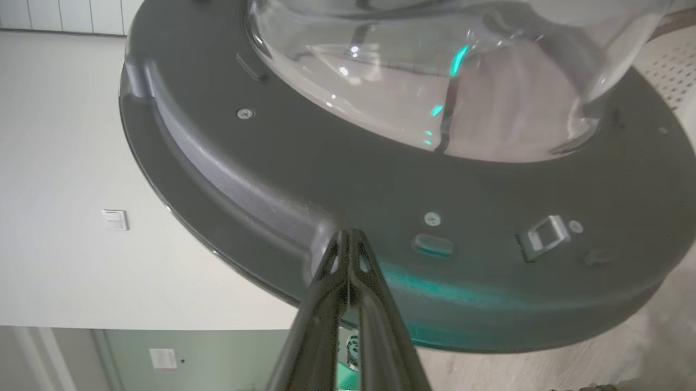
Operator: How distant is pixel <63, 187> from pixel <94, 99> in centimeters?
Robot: 42 centimeters
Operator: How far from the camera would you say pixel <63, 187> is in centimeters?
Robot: 112 centimeters
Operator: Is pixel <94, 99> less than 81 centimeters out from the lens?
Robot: no
